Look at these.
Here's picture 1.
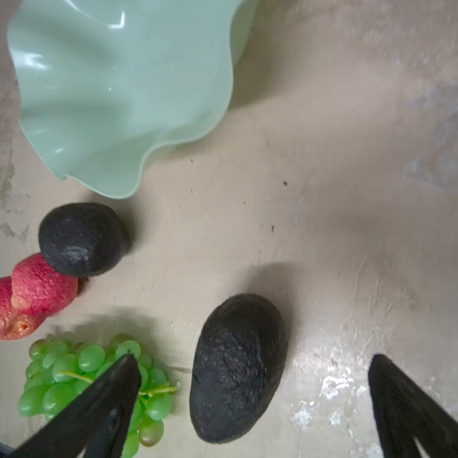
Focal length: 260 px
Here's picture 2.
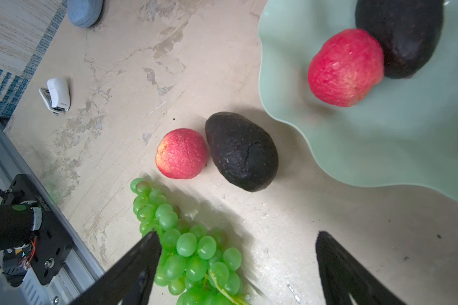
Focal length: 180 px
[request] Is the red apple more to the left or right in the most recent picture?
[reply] right
